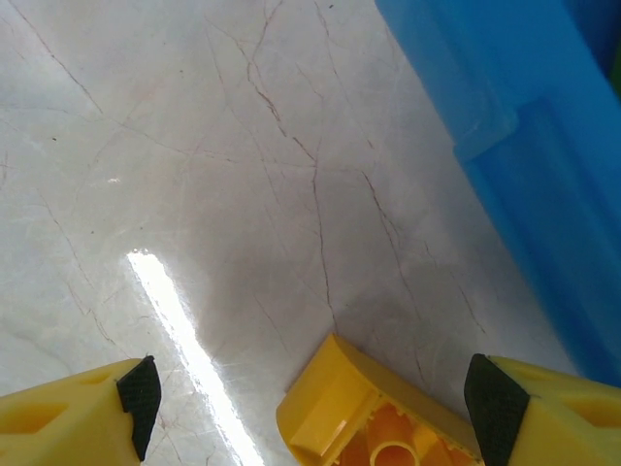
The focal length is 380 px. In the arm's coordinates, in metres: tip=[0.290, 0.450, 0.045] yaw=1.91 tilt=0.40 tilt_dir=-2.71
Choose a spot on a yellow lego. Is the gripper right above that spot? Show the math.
Yellow lego: at (354, 422)
Going straight down, the gripper lands at: (314, 342)
Offset right in the picture ~ 0.010 m
Offset up in the picture ~ -0.016 m
Picture right, in the arm's axes = (cos(yaw), sin(yaw)) = (cos(1.91), sin(1.91)) = (-0.333, 0.943)
Picture up, in the arm's axes = (-sin(yaw), cos(yaw)) = (-0.943, -0.333)
Move = offset right * picture right + offset up * picture up = 0.010 * (-0.333, 0.943) + (-0.016) * (-0.943, -0.333) = (0.012, 0.015) m
New position = tip + move = (0.290, 0.450) + (0.012, 0.015) = (0.302, 0.465) m
Length of the move = sqrt(0.012**2 + 0.015**2) = 0.019 m
Lined up (within 0.02 m)? 0.019 < 0.02, so yes
